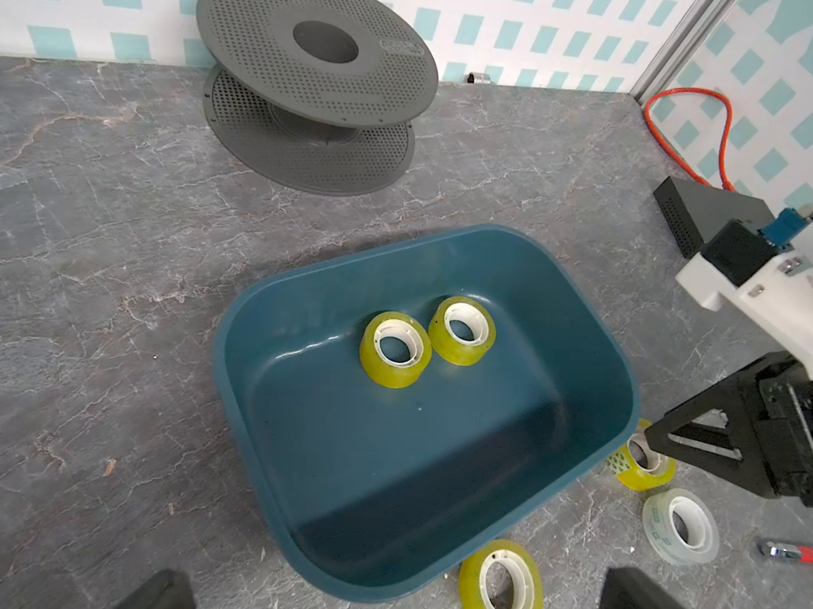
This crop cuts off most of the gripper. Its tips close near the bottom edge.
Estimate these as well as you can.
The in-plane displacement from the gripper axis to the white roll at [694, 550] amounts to 20.8 centimetres to the right and 15.8 centimetres down.
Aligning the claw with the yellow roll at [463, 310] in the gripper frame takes 5.7 centimetres to the right and 3.4 centimetres down.
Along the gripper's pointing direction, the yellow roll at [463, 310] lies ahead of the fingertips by 24.6 centimetres.
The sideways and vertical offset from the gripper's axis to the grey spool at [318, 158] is 6.3 centimetres to the left and 5.9 centimetres up.
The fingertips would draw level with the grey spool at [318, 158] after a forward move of 35.4 centimetres.
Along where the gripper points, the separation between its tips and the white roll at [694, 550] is 14.3 centimetres.
